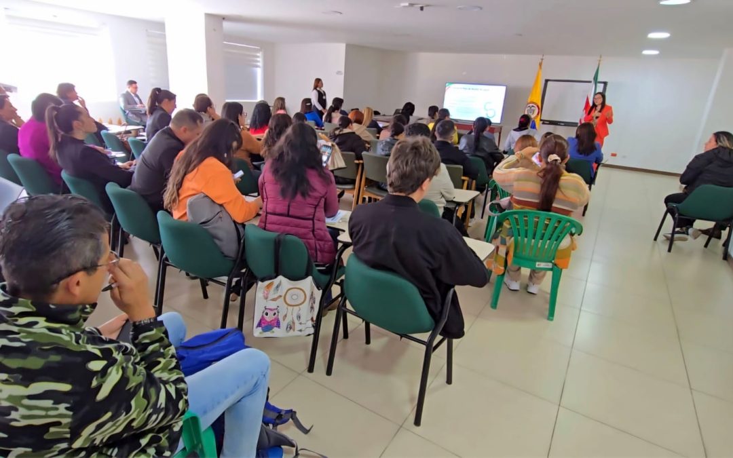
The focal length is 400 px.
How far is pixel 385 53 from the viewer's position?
11703mm

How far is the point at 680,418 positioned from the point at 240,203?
2519mm

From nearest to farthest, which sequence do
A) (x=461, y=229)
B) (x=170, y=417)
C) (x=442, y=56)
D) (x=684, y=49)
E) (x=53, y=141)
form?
(x=170, y=417) → (x=53, y=141) → (x=461, y=229) → (x=684, y=49) → (x=442, y=56)

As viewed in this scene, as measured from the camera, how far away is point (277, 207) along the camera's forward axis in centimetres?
216

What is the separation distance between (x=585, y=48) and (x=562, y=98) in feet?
7.35

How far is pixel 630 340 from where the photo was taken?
261 cm

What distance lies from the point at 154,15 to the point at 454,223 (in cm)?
725

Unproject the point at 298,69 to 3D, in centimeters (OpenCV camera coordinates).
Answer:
(-196, -458, 1150)

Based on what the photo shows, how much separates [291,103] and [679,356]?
1140 cm

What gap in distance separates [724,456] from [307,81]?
11.4 m

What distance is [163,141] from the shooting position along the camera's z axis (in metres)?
2.57

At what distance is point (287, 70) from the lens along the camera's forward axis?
1174 centimetres

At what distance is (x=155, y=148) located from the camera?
256cm

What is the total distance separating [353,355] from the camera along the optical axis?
2.31 metres

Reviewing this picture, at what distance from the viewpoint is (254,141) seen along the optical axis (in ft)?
13.1

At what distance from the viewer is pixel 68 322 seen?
82 centimetres

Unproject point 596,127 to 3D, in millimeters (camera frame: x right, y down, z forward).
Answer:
(3944, -1736, 6879)

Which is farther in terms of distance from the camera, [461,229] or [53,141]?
[461,229]

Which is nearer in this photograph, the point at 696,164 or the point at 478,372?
the point at 478,372

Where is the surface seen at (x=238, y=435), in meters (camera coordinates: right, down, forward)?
(-0.41, 0.67, 1.29)

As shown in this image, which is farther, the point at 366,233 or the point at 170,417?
the point at 366,233

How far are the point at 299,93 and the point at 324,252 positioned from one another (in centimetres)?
1048

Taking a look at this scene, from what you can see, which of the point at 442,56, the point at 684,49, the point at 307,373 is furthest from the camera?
the point at 442,56
